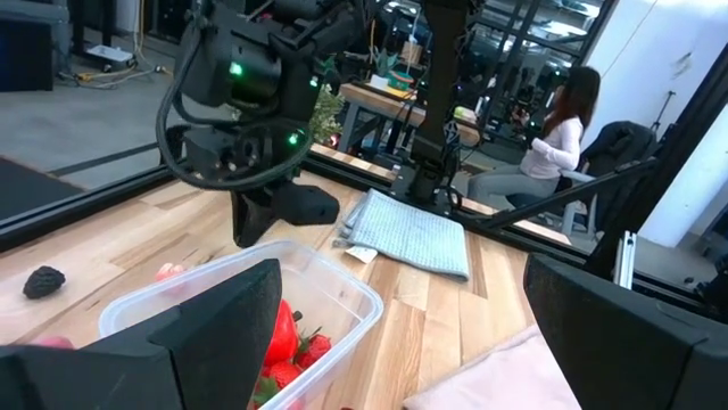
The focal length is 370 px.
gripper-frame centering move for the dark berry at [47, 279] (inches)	11.0 to the left and 4.1 down
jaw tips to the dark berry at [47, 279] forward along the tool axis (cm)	16.9
